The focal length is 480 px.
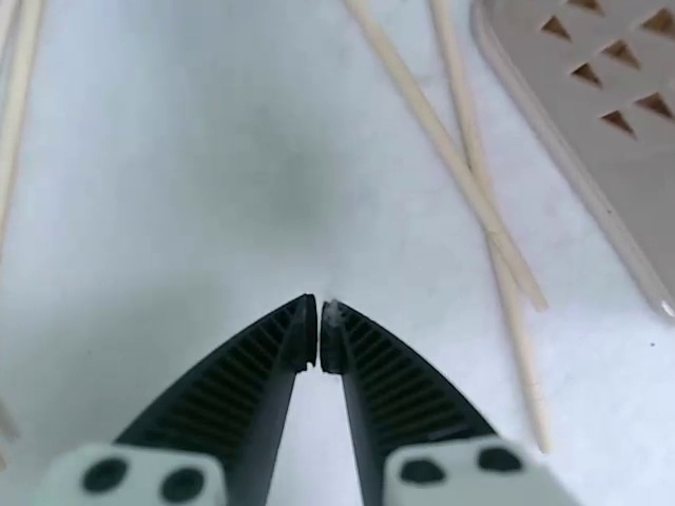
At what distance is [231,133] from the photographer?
0.550 feet

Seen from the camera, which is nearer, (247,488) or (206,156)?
(247,488)

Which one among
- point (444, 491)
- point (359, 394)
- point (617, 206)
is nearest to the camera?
point (444, 491)

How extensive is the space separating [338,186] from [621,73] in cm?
8.9

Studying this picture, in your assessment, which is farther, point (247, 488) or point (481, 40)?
point (481, 40)

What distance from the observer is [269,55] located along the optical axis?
0.559ft

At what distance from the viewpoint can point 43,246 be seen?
0.544 ft

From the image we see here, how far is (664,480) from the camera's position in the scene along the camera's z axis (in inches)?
6.70

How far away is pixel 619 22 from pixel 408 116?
0.252 feet

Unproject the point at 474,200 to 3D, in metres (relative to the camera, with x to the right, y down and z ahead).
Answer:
(0.051, -0.016, 0.170)

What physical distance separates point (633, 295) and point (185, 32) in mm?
183

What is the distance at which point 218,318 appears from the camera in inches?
6.52

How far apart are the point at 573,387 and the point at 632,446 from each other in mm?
30

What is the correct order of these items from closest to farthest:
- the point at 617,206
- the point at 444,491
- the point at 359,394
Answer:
1. the point at 444,491
2. the point at 359,394
3. the point at 617,206

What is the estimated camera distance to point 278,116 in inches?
6.66

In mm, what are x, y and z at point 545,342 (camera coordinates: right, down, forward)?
(76, 34, 170)

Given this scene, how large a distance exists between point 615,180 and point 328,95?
96mm

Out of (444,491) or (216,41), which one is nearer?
(444,491)

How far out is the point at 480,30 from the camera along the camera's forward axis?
161 millimetres

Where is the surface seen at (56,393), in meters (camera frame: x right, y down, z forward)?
(-0.094, 0.051, 0.164)

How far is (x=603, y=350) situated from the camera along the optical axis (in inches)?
6.71

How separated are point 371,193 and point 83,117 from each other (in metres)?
0.104

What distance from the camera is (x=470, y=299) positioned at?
0.557ft
